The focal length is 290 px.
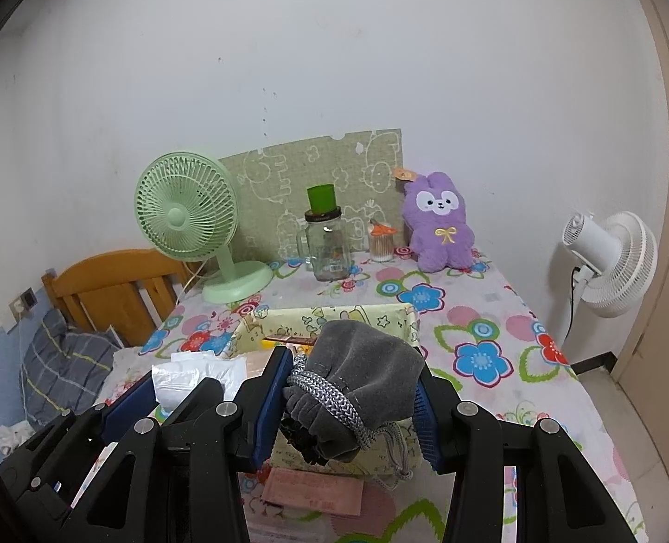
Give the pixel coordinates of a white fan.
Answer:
(612, 261)

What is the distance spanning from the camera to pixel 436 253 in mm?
525

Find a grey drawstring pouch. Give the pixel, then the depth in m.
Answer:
(362, 362), 0.100 m

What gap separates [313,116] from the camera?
562 mm

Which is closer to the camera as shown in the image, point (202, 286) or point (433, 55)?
point (433, 55)

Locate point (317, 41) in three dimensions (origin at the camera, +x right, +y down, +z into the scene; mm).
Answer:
(-43, -509, 477)

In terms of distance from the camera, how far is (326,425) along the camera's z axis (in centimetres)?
8.5

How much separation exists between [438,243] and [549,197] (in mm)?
404

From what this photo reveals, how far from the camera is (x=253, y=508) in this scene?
0.195 m

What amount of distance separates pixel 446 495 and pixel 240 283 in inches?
21.16

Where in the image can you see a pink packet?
(311,493)

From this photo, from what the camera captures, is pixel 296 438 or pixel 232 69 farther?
pixel 232 69

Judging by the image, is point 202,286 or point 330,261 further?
point 202,286

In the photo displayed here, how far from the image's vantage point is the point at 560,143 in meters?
0.515

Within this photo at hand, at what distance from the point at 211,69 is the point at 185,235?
420 mm

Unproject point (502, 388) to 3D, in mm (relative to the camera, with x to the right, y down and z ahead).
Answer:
(196, 136, 271)

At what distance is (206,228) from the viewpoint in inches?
18.07

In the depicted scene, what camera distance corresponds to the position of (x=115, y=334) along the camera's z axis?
2.690ft

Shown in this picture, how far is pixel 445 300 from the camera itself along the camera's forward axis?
0.450 meters

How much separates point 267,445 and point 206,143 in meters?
0.699
